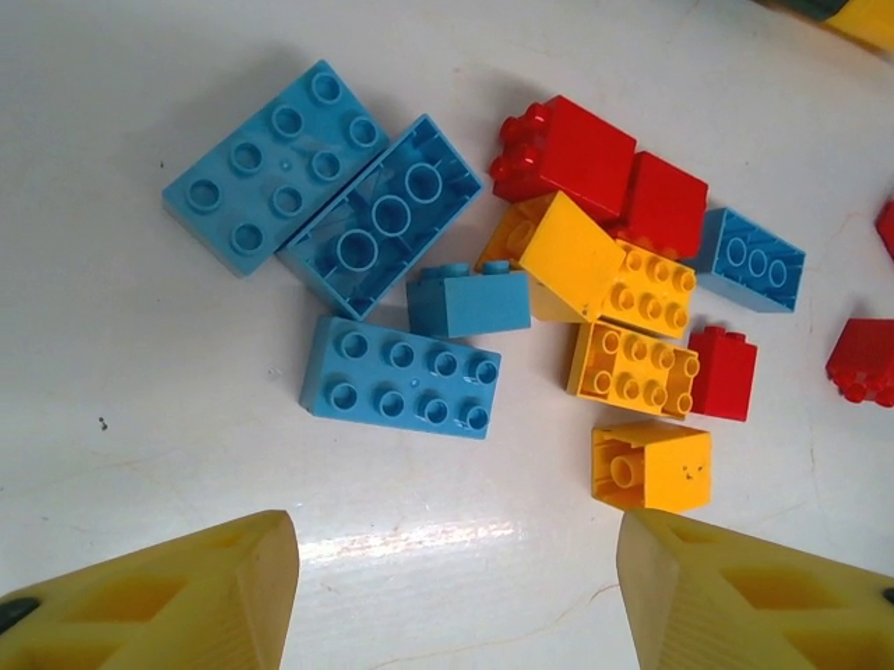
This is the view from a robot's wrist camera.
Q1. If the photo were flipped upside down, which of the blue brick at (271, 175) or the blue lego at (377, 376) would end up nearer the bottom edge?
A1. the blue brick

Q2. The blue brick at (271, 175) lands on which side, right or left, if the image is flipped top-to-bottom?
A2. left

